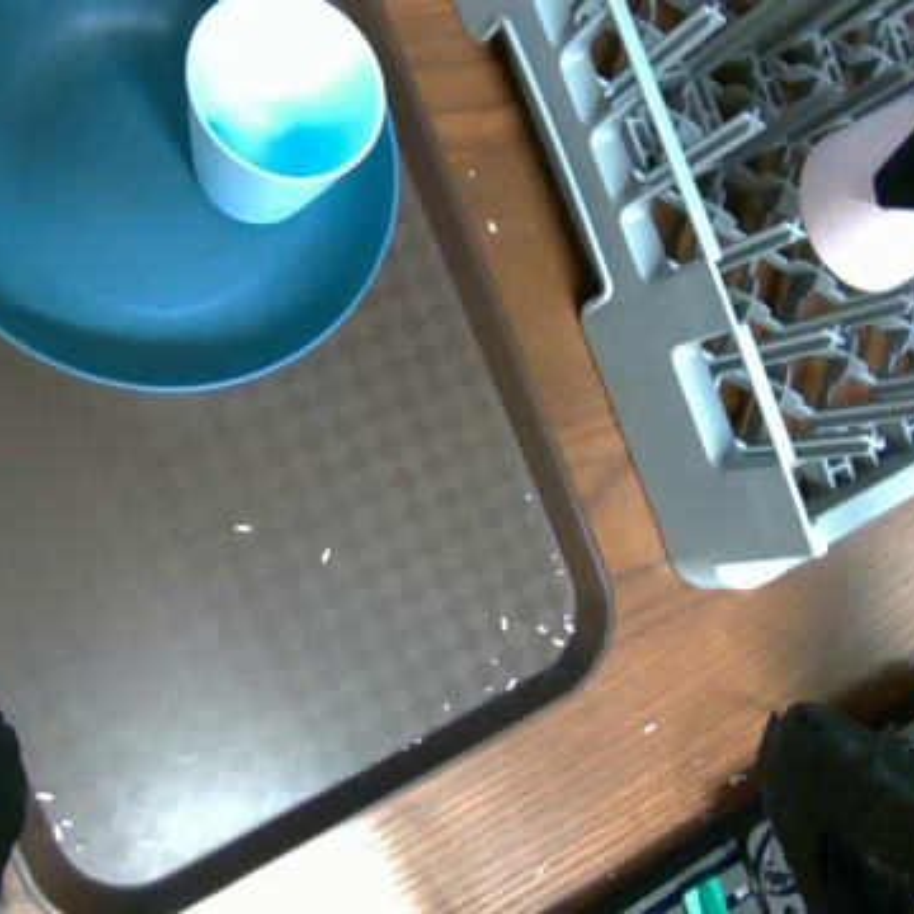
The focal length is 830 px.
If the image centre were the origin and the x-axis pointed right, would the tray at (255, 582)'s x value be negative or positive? Negative.
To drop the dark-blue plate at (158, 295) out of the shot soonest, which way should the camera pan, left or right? Right.
